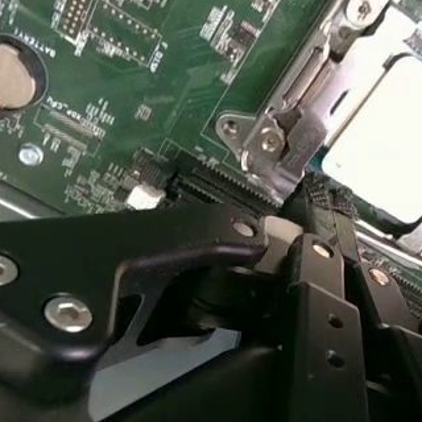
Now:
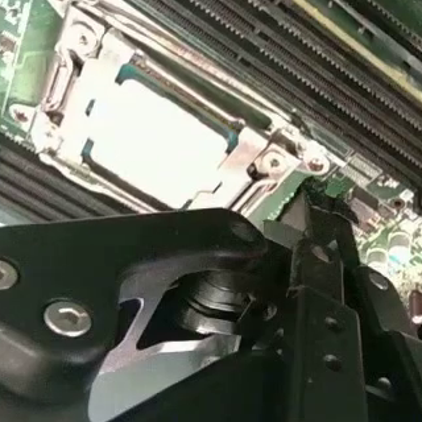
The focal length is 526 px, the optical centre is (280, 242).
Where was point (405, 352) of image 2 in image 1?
on the gripper
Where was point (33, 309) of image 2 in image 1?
on the gripper
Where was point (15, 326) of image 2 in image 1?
on the gripper
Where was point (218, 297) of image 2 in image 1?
moved
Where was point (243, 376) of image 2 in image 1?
on the gripper
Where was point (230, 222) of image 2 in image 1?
on the gripper
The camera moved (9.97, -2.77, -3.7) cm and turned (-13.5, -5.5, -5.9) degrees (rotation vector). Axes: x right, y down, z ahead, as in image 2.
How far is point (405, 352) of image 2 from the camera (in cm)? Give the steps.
Match in image 1: it moves with the camera, so can't triangulate
Depth by eye ≈ 9.4 cm
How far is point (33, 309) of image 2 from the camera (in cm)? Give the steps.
Match in image 1: it moves with the camera, so can't triangulate
Depth by eye ≈ 6.9 cm
